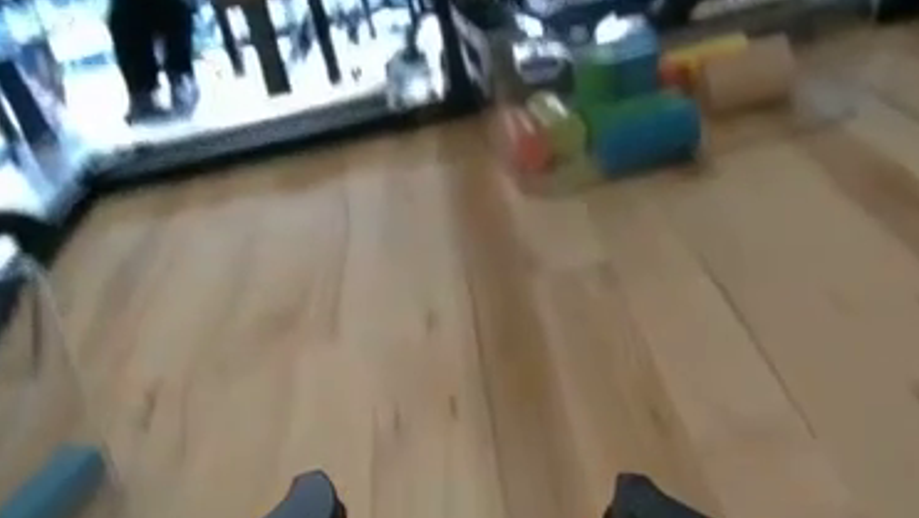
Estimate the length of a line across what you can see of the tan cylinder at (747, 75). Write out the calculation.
Real size ≈ 7.0 cm
Edges: (699, 86), (794, 65)
Size in pixels = √((794 − 699)² + (86 − 65)²) = 97 px
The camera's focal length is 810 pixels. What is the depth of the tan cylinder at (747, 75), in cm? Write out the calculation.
Depth = focal length × real size / size in pixels = 810 × 7.0 / 97 = 58.5 cm
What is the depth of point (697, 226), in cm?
45.7
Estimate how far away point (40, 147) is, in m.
4.104
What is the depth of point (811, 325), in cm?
36.1
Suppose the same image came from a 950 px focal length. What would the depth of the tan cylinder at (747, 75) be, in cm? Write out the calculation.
Depth = focal length × real size / size in pixels = 950 × 7.0 / 97 = 68.6 cm
